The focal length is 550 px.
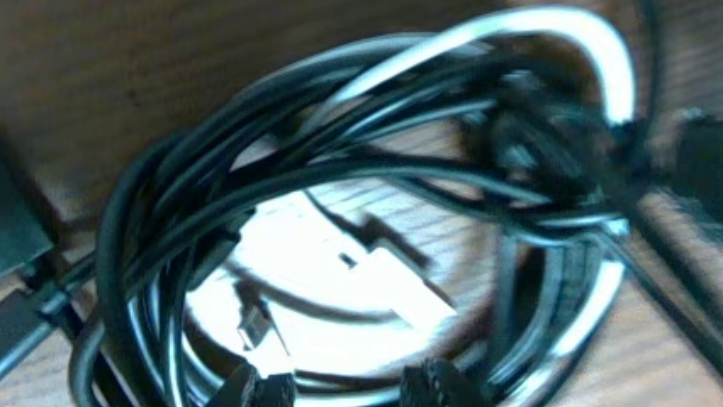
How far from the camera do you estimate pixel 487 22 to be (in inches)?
4.66

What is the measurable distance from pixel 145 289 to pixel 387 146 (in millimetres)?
65

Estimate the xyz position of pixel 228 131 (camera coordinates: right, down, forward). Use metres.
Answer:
(-0.028, -0.015, 0.115)

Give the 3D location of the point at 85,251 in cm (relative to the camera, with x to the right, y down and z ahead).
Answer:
(-6.4, 1.1, 12.4)

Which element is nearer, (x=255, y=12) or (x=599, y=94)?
(x=255, y=12)

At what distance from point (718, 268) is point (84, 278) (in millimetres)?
186

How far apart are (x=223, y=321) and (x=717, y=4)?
0.506 feet

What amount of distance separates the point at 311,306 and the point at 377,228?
0.027 meters

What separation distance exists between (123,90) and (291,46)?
38mm

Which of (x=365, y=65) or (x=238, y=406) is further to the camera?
(x=365, y=65)

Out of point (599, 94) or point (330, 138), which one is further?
point (599, 94)

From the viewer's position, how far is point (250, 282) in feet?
0.453

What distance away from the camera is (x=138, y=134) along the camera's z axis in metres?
0.119

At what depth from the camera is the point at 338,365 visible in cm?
15.3

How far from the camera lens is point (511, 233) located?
13.8 centimetres

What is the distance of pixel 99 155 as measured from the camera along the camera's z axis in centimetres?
11.8

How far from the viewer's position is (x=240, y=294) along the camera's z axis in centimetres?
13.8

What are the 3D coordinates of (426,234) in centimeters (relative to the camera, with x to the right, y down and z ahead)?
(1.7, 0.8, 14.7)

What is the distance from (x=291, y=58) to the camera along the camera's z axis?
4.86 inches

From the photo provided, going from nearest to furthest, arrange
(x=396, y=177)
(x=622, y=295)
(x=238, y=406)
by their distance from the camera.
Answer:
(x=238, y=406) < (x=396, y=177) < (x=622, y=295)

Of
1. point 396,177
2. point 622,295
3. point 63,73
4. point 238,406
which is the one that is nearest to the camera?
point 238,406

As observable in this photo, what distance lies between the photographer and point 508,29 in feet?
0.399

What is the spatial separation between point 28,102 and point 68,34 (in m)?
0.017
